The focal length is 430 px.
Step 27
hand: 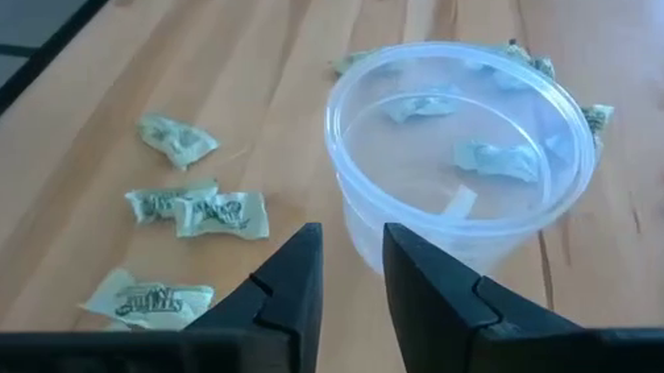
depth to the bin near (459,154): 10.7 inches
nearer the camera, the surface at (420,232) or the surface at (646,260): the surface at (420,232)
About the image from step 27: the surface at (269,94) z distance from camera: 12.2 inches
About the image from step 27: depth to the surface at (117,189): 10.2 inches
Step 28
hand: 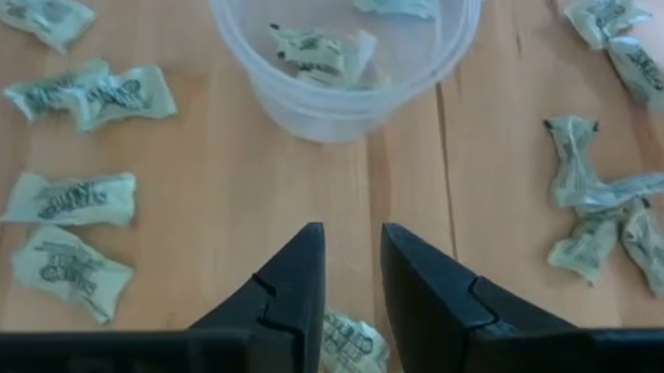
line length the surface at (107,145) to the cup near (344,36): 5.7 inches
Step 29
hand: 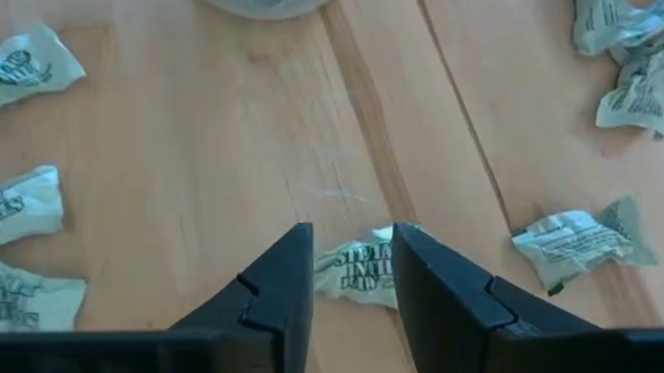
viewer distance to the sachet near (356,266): 6.2 inches
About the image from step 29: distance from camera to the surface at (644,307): 6.7 inches
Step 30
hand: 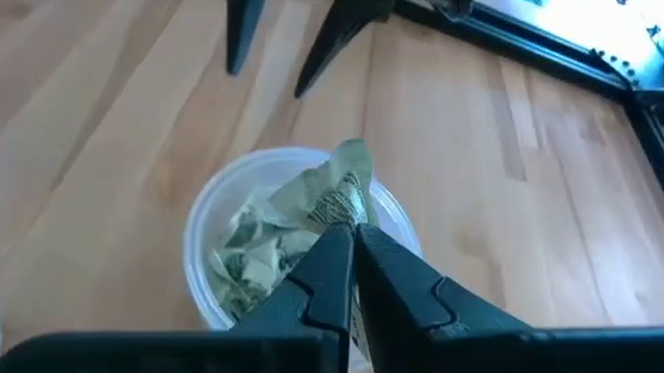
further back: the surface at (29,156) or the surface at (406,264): the surface at (29,156)
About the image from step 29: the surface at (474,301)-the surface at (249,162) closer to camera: the surface at (474,301)
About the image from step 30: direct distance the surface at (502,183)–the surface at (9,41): 16.0 inches
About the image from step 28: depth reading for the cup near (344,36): 9.9 inches
